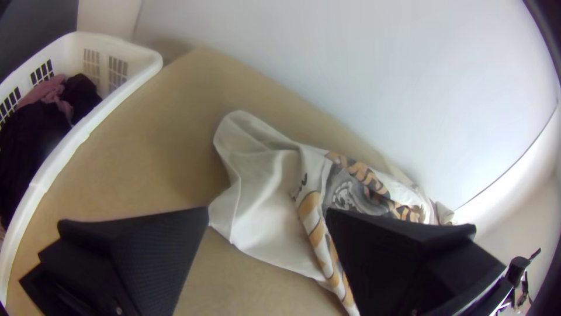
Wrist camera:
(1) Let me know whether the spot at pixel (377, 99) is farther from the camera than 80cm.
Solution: no
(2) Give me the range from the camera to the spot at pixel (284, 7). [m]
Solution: Approximately 0.440m.
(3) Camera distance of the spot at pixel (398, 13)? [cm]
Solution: The depth is 35.2cm.
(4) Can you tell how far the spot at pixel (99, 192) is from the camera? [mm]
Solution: Approximately 170mm.
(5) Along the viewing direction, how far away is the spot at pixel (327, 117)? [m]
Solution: 0.514m.
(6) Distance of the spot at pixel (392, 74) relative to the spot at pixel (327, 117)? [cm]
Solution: ~27.2cm
